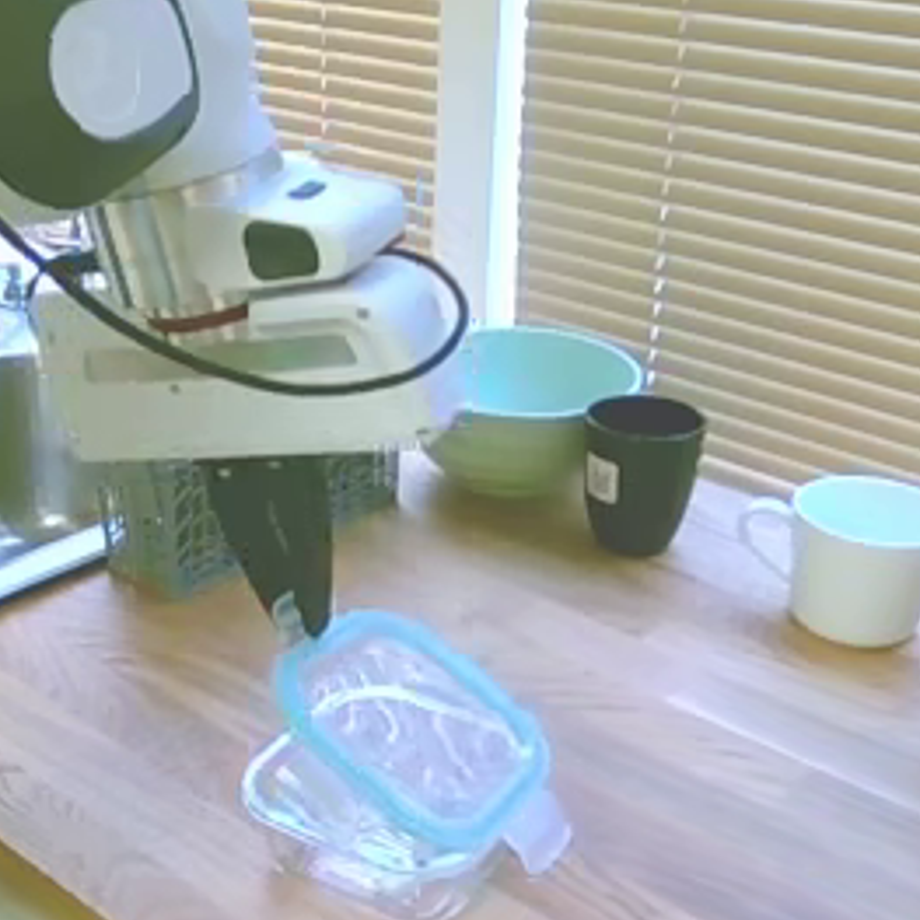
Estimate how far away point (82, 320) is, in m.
0.62
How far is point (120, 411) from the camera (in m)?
0.64
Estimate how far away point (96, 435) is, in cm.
65.0
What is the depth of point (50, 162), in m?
0.46
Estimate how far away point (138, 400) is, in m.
0.63
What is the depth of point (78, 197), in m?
0.47
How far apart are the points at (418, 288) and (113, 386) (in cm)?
15.6
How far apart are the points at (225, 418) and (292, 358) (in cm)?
4.7
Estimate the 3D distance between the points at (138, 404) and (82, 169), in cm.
17.4
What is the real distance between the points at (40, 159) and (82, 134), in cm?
1.6
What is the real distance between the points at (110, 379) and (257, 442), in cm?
7.7
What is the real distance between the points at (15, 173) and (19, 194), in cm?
0.9
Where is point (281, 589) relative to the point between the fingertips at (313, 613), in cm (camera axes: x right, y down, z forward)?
-1.4, -1.2, -1.4
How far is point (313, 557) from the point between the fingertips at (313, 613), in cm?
3.8
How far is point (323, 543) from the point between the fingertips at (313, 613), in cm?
3.9
